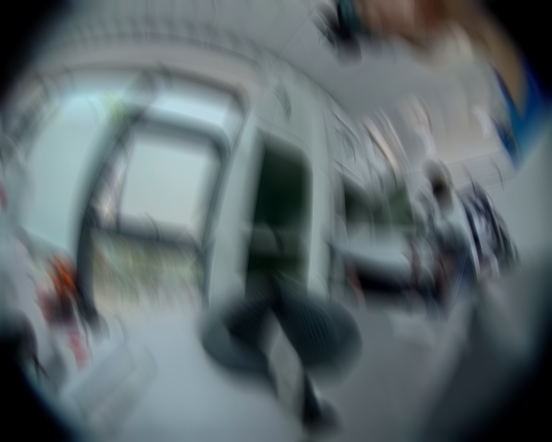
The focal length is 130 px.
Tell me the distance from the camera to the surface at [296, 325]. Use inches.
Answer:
3.0
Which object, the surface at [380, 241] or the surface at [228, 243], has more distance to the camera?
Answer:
surface at [228, 243]
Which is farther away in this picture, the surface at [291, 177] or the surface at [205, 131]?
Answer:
surface at [205, 131]
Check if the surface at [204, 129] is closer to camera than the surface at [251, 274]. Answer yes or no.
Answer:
no
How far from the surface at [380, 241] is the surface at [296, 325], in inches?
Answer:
3.8
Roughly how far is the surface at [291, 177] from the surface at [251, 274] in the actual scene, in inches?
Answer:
20.1
